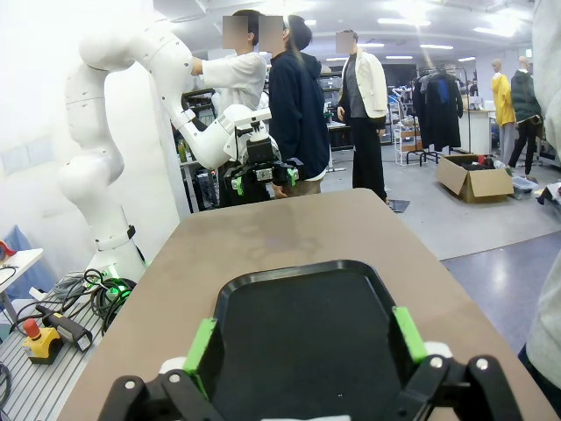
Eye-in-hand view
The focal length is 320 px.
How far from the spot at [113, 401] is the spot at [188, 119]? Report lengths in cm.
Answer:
70.0 cm
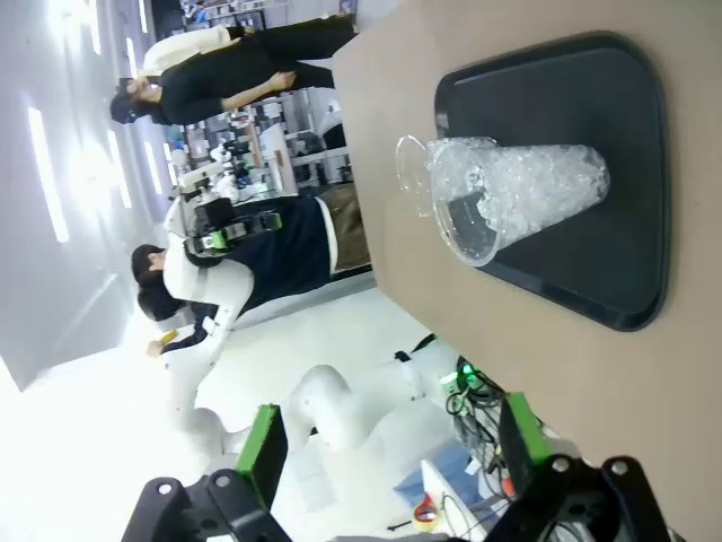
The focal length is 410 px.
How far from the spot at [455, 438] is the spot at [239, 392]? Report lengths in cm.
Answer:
141.5 cm
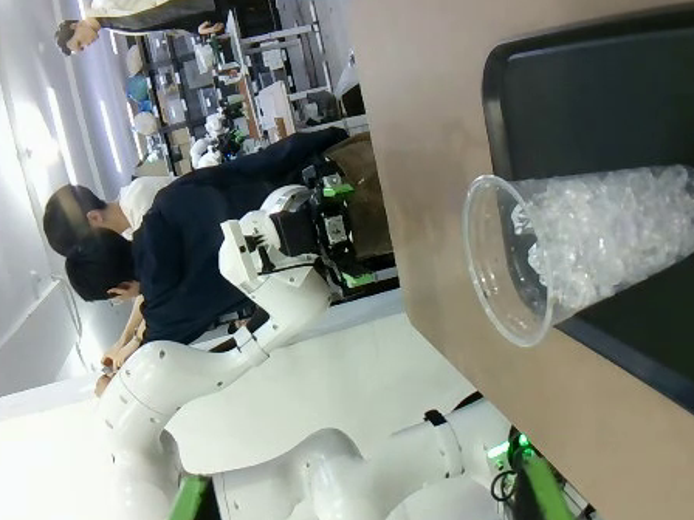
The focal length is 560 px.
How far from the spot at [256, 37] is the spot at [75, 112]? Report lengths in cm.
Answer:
217.5 cm
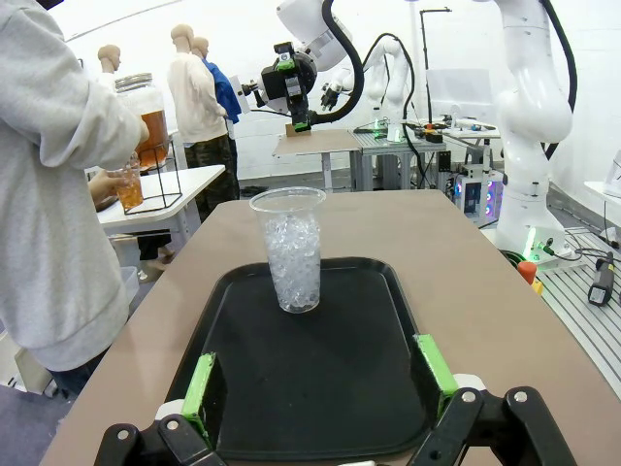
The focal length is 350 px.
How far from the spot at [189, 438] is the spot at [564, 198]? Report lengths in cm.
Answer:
368.7 cm
